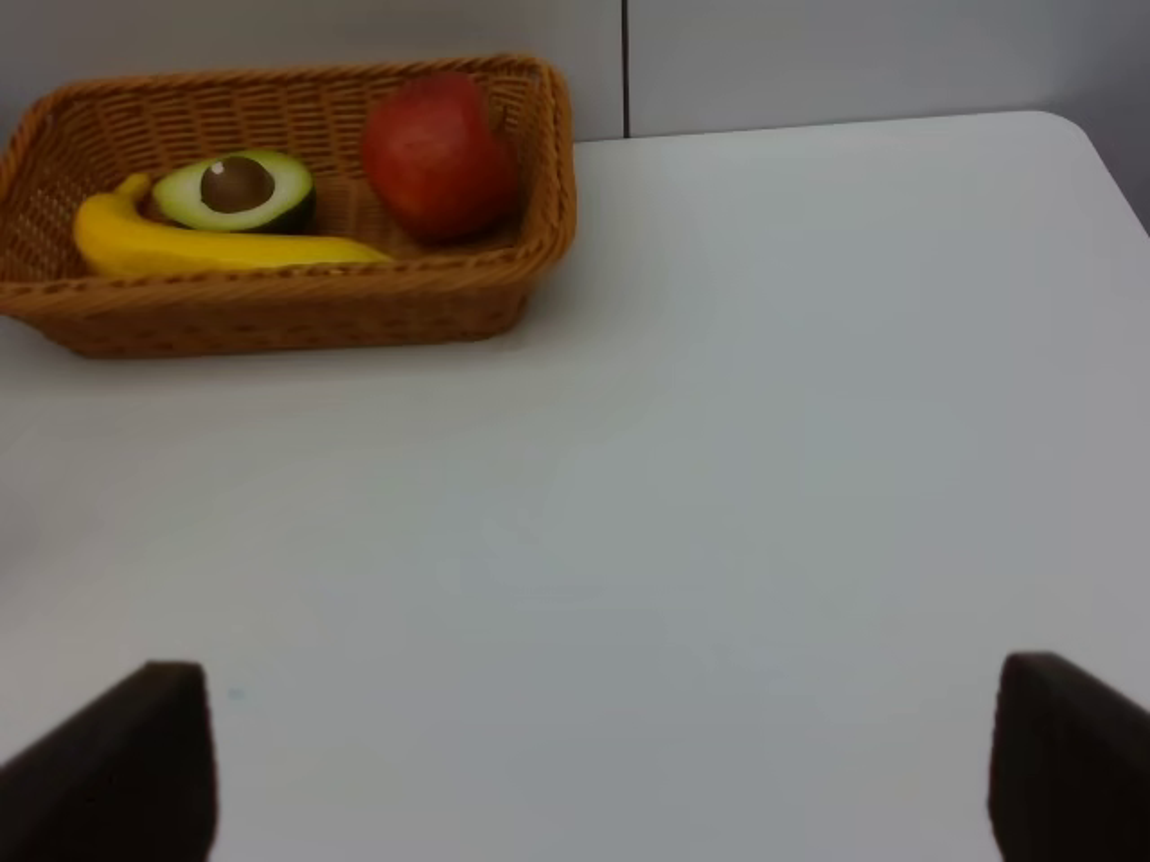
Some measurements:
What's the minimum gripper opening that fits around the red apple at pixel (x=437, y=162)? Close to 6.7 cm.
